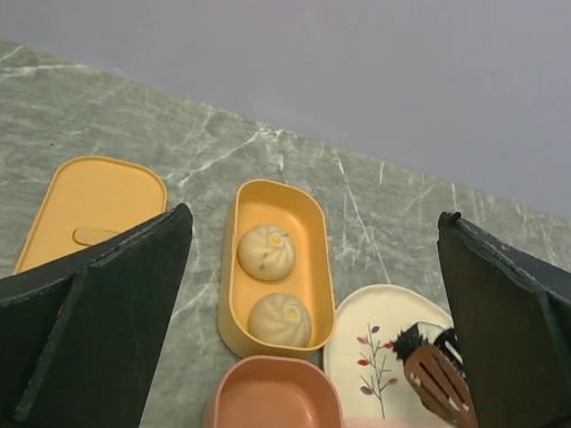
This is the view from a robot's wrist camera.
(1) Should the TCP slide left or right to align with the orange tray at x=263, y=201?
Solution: left
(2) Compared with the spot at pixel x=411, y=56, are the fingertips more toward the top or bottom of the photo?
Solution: bottom
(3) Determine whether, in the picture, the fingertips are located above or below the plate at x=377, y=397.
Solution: above
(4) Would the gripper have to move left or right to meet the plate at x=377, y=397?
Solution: right
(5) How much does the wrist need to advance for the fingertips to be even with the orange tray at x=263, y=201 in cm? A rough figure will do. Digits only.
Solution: 21
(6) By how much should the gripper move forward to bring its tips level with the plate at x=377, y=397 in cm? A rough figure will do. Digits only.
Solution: 1
